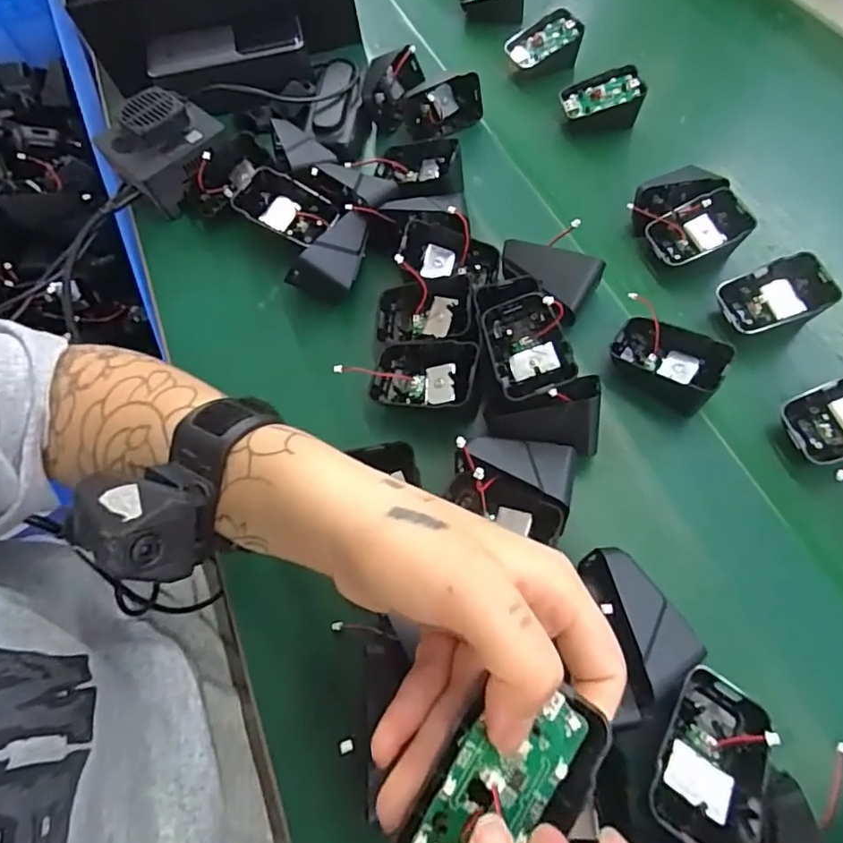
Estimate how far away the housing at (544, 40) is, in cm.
54.2
